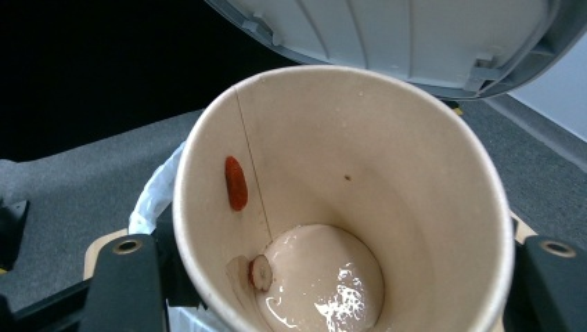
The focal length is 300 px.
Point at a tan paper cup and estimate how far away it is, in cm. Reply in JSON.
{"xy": [363, 159], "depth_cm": 12.5}
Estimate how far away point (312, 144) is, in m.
0.127
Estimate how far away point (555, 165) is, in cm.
123.5
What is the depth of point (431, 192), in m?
0.093
